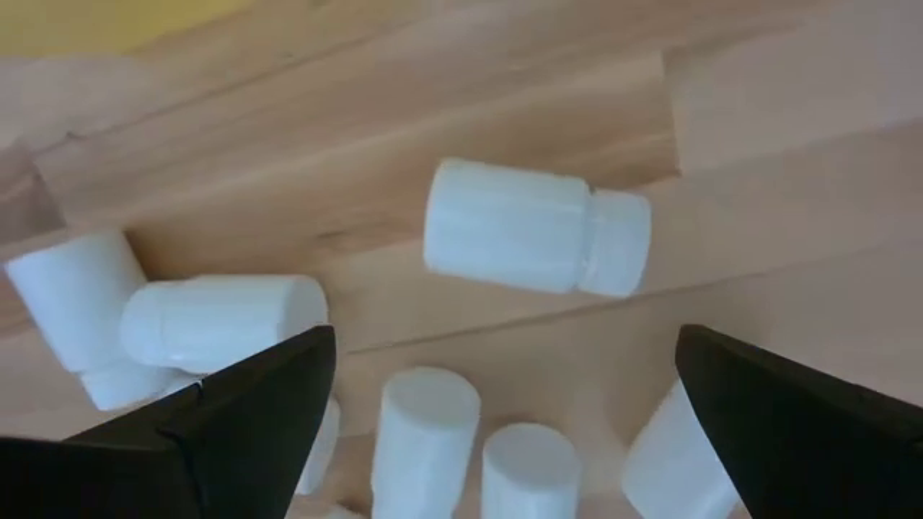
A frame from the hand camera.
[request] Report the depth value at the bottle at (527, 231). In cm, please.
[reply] 14.6 centimeters
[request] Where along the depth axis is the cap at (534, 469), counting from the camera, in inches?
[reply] 7.2 inches
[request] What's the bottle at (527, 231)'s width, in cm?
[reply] 3.8 centimeters
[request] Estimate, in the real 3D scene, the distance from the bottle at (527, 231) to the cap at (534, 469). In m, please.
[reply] 0.098 meters
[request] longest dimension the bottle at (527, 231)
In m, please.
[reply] 0.069 meters
